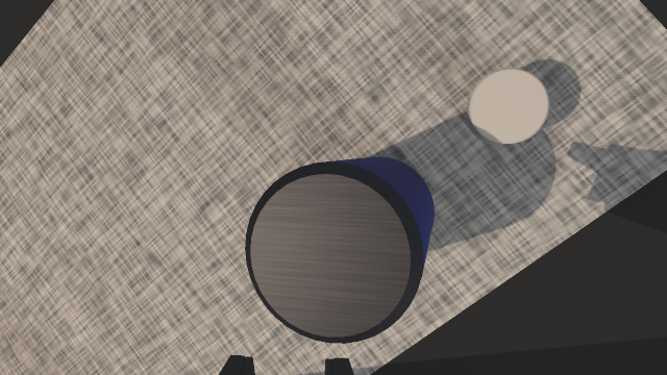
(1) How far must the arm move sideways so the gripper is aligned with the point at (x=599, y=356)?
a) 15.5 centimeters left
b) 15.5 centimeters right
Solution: b)
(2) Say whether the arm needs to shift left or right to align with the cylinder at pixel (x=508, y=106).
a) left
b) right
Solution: b)
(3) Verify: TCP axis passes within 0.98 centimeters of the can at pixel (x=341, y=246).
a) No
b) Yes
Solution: a)
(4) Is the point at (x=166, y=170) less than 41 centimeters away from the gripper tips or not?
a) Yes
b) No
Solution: a)
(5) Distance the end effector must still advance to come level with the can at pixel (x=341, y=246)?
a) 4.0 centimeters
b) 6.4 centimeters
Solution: b)
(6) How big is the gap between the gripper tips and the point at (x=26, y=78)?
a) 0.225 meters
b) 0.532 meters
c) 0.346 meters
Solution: c)
